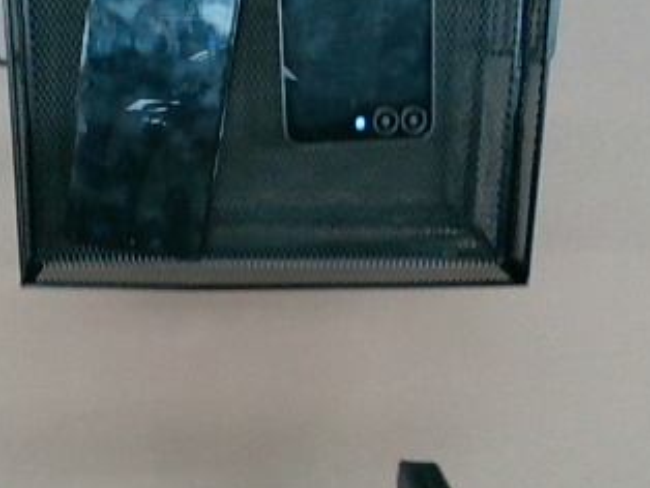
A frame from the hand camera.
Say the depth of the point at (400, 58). 14.9 inches
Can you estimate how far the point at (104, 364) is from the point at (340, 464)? 7.3 inches
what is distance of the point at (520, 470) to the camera 24.4 inches
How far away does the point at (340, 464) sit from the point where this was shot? 23.6 inches
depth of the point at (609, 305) 23.2 inches
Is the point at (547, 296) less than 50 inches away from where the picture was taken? Yes
